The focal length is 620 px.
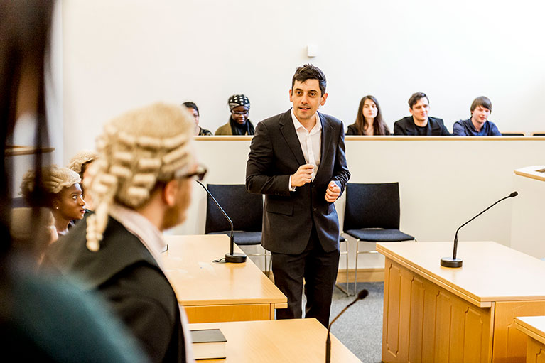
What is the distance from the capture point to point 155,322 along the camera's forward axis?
2.61 feet

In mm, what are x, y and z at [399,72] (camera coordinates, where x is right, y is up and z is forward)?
(1716, 1467, 8398)

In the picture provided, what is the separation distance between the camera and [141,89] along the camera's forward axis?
24.9ft

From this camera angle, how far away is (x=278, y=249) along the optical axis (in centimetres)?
340

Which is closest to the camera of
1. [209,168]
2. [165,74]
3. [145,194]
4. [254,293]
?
[145,194]

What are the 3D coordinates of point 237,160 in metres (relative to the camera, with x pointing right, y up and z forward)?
(-0.31, 0.19, 5.62)

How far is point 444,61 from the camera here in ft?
28.0

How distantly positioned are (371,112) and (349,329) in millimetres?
2943

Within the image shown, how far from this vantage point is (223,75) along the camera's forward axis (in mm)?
7852

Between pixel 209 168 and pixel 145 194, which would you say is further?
pixel 209 168

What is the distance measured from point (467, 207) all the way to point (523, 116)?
141 inches

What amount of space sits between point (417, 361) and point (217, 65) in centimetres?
524

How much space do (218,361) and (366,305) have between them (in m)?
3.44

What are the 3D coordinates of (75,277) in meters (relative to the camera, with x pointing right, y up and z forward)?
(-0.21, -0.10, 0.65)

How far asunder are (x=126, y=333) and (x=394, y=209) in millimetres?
5179

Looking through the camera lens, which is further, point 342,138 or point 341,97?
point 341,97

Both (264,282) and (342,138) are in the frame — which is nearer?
(264,282)

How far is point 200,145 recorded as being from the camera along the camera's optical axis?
5.53 meters

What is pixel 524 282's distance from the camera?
2980mm

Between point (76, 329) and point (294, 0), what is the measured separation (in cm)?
785

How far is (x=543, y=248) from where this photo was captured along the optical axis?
4.50 m

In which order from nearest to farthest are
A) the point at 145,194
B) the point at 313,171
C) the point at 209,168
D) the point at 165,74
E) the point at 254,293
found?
the point at 145,194
the point at 254,293
the point at 313,171
the point at 209,168
the point at 165,74

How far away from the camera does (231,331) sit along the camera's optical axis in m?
2.21
